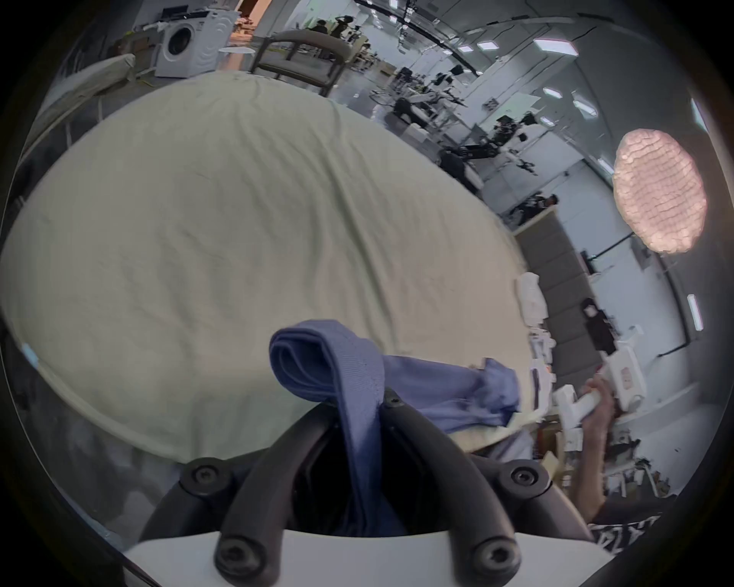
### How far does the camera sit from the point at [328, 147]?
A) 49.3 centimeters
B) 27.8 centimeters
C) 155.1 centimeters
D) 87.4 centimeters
A

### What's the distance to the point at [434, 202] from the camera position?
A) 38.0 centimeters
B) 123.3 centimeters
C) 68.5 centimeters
C

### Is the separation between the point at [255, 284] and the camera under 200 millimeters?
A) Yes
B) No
B

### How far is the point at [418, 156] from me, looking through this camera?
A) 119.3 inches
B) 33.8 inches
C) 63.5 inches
B

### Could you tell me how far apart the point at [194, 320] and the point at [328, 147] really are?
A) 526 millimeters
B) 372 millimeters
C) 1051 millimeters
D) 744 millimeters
A

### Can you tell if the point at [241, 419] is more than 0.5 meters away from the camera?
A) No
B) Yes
A

